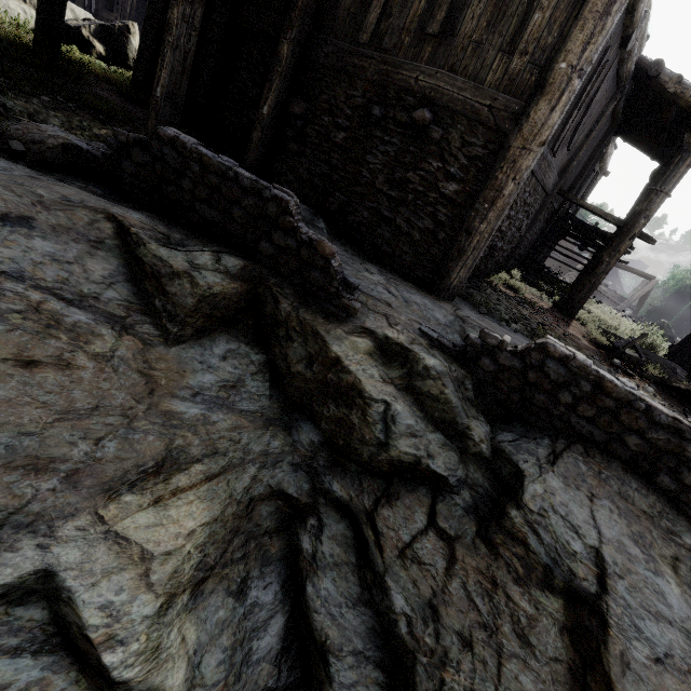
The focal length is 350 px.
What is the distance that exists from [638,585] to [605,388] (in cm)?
171

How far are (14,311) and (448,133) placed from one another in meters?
5.93

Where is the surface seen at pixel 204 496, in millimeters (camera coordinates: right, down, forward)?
(-1133, 1212, 2779)

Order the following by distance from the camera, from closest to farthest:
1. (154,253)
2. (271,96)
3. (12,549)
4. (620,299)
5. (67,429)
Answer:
1. (12,549)
2. (67,429)
3. (154,253)
4. (271,96)
5. (620,299)

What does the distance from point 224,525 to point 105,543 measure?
889mm

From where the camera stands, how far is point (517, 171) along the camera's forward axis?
5.02m

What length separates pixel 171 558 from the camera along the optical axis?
2.41 m

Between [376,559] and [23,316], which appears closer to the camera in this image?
[23,316]

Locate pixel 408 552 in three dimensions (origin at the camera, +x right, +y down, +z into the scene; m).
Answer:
(0.60, 1.96, 3.27)

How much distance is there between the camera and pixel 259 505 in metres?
3.28

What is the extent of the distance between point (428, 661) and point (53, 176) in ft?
20.2

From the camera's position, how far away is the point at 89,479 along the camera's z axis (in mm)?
2311

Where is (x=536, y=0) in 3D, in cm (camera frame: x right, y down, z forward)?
(257, -465, 465)

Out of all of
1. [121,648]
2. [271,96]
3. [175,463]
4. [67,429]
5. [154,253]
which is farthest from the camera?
[271,96]

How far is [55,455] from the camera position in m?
2.25

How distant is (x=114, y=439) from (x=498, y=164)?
5805 mm

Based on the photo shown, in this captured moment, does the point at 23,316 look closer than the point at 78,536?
No

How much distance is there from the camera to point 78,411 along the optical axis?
245 cm

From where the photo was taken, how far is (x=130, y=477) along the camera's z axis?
2.48 meters

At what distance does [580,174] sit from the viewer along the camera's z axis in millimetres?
10523

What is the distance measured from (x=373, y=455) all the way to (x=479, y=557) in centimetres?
134

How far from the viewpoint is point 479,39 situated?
200 inches

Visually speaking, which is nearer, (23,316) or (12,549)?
(12,549)
